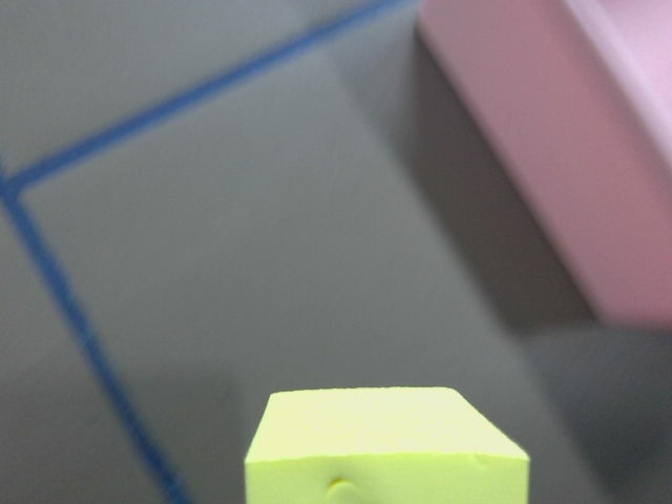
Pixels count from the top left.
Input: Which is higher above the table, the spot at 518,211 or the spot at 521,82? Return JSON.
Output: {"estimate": "spot at 521,82"}
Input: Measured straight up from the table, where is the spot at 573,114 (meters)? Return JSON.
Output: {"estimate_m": 0.071}
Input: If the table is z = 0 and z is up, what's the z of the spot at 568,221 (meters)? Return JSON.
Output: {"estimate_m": 0.024}
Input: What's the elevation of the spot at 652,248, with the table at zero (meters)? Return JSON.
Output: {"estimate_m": 0.066}
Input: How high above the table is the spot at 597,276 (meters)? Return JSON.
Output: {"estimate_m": 0.018}
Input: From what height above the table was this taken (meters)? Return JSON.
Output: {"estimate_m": 0.260}
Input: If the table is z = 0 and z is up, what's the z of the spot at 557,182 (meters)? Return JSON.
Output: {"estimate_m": 0.035}
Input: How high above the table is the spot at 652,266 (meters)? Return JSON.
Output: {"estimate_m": 0.060}
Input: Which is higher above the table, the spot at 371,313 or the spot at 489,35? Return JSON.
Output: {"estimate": "spot at 489,35"}
